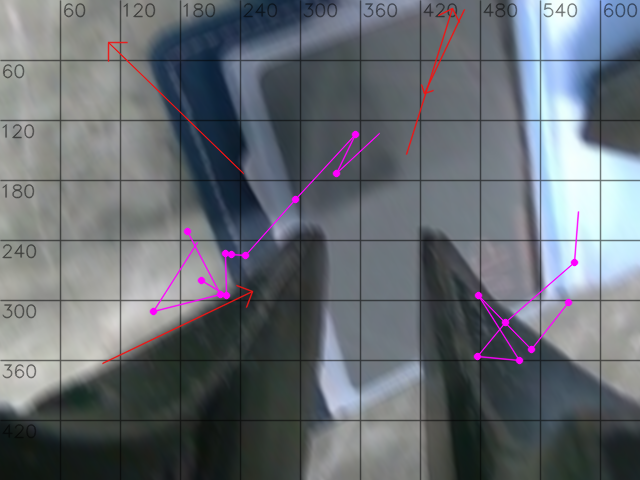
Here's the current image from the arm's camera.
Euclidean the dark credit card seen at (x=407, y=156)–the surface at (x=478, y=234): 1 in
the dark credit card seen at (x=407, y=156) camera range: 7 in
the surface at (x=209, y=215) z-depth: 7 in
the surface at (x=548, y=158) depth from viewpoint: 7 in
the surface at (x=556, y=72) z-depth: 7 in
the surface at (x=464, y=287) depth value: 4 in
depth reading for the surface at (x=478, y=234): 7 in
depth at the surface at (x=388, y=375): 8 in
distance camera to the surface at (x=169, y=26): 6 in
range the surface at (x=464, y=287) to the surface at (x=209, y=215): 3 in
